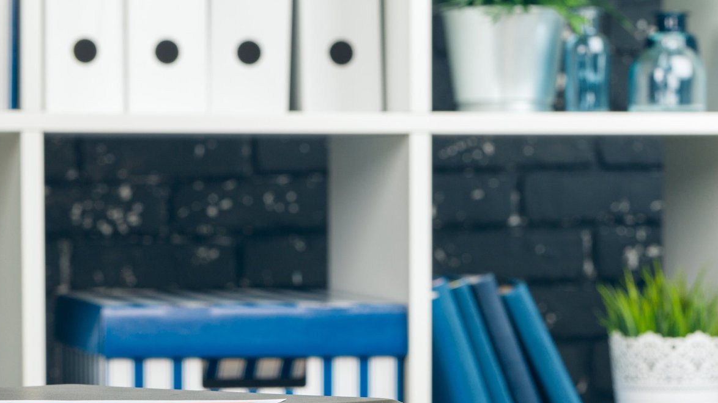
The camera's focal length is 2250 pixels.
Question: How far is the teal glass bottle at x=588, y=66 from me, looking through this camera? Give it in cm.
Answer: Approximately 212.3 cm

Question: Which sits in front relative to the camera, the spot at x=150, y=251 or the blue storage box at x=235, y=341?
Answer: The blue storage box at x=235, y=341

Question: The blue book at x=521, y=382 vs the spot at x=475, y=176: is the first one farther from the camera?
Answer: No

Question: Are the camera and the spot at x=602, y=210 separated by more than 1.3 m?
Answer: Yes

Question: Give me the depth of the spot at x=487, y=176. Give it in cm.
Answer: Approximately 239.1 cm

